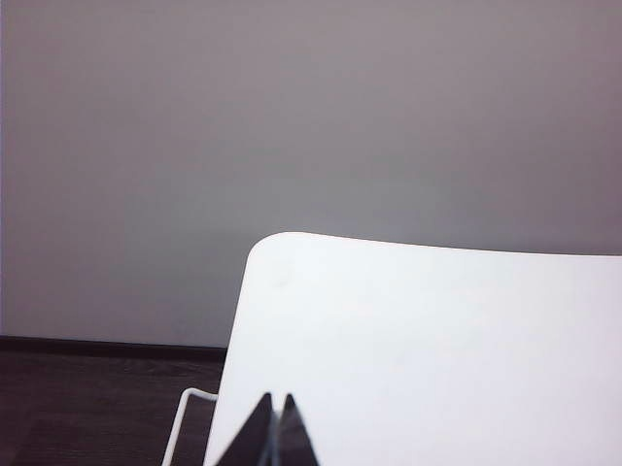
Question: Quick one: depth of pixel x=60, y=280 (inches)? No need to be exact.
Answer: Around 40 in.

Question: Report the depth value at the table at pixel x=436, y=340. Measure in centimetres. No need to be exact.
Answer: 37 cm, roughly.

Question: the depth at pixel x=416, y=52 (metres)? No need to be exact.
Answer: 0.67 m, roughly.

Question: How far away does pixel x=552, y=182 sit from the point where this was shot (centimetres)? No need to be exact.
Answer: It's 79 cm away.

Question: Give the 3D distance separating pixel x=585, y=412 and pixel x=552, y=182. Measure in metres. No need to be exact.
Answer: I get 0.57 m.

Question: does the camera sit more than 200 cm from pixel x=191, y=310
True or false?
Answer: false

